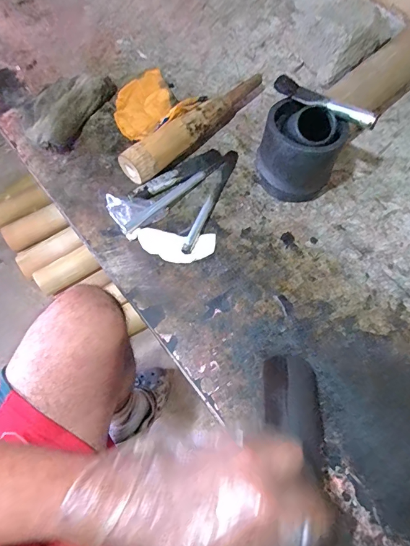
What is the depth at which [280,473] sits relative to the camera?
0.888ft

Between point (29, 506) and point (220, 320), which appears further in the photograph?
point (220, 320)

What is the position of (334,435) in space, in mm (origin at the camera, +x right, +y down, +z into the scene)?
(143, 180, 415)

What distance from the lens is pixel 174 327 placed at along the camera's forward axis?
45.8cm

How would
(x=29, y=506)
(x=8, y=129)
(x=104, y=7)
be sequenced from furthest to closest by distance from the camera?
(x=104, y=7) > (x=8, y=129) > (x=29, y=506)

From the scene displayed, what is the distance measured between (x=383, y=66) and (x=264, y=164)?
255 mm

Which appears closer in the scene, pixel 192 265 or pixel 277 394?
pixel 277 394

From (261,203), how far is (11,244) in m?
0.798

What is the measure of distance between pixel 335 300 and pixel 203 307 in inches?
6.71

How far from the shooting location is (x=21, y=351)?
1.373ft

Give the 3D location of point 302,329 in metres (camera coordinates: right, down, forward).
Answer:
(0.121, 0.070, 0.463)

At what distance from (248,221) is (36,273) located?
65.3cm

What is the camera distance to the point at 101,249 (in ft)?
1.663

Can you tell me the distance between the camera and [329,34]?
23.09 inches

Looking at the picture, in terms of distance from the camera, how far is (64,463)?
279mm

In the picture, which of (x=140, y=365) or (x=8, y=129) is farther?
(x=140, y=365)

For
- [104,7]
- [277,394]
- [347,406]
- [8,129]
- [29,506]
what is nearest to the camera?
[29,506]

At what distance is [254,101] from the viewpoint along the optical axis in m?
0.635

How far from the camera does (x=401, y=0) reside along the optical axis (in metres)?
0.716

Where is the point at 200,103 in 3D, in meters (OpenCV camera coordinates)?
(-0.006, -0.260, 0.573)

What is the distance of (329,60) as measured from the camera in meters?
0.609

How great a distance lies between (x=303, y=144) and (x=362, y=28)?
266mm

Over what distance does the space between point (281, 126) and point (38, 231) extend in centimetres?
75.7
